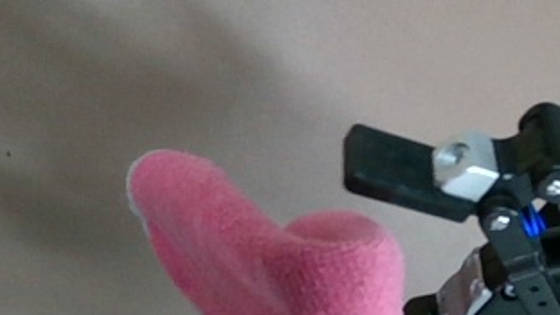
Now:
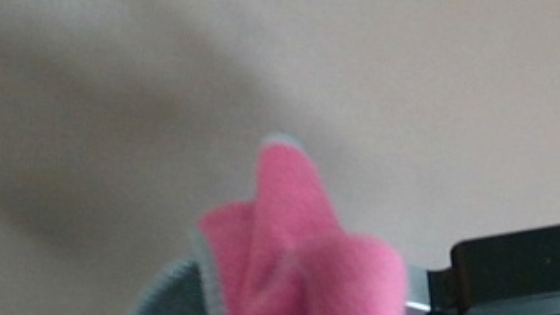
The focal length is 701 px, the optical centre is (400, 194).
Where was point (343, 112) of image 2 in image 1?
[367, 86]
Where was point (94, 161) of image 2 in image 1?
[118, 136]
